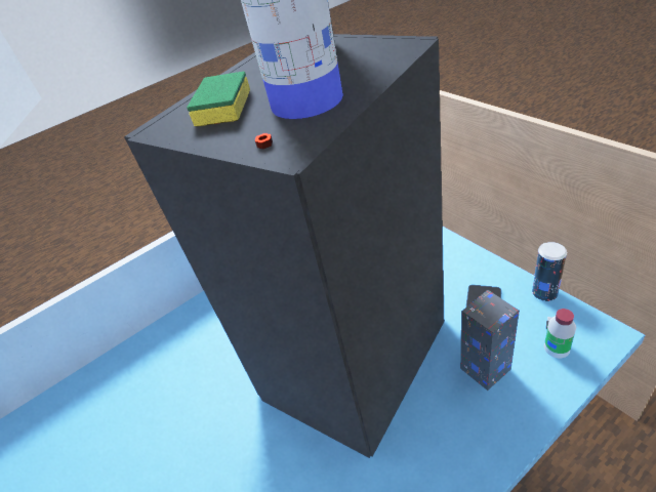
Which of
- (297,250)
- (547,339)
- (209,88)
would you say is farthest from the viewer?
(547,339)

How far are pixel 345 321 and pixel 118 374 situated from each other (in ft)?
2.384

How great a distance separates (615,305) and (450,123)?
0.721m

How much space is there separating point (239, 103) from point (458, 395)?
2.212 feet

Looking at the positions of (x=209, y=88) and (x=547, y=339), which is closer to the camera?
(x=209, y=88)

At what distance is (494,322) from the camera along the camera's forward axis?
0.796 metres

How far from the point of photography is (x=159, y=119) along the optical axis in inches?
23.75

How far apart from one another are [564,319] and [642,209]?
1.534ft

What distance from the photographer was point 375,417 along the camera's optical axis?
0.807 m

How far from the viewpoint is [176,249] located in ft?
3.748

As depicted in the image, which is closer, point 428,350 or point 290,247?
point 290,247

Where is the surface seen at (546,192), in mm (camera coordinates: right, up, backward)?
(617, 152, -1324)

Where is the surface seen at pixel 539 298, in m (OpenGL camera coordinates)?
(0.464, -0.116, -1.028)

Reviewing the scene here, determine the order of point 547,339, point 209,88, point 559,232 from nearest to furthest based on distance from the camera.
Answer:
point 209,88
point 547,339
point 559,232

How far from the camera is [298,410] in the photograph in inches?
34.81

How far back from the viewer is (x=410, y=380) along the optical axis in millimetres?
929

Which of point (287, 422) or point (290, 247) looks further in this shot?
point (287, 422)

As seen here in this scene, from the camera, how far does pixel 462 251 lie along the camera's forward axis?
118.7 cm

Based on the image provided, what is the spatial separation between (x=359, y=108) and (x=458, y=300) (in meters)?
0.669

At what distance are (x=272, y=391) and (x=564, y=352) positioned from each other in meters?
0.569

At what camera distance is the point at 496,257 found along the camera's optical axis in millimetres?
1151

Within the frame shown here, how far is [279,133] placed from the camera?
1.688 feet

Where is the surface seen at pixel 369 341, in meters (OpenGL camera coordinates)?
(0.062, -0.143, -0.698)
